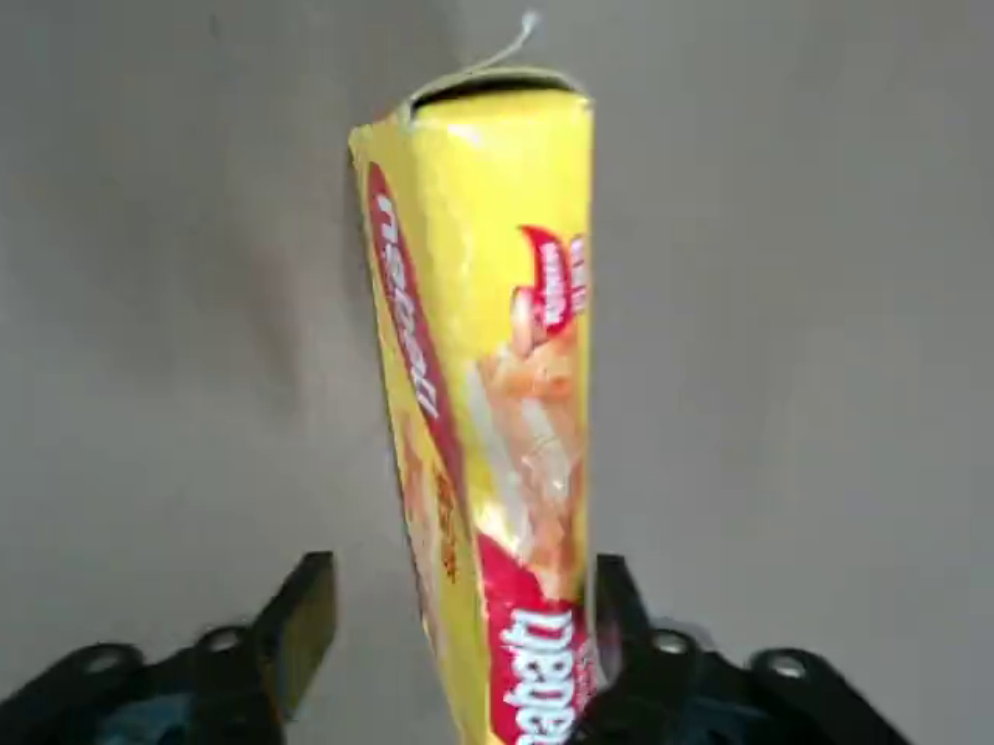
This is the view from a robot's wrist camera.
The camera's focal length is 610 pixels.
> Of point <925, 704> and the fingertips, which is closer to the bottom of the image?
Point <925, 704> is closer to the bottom edge than the fingertips.
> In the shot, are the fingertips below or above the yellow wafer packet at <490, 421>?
The fingertips appear below the yellow wafer packet at <490, 421> in the shot.
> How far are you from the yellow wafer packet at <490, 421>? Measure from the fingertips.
I'd put it at 2.4in.
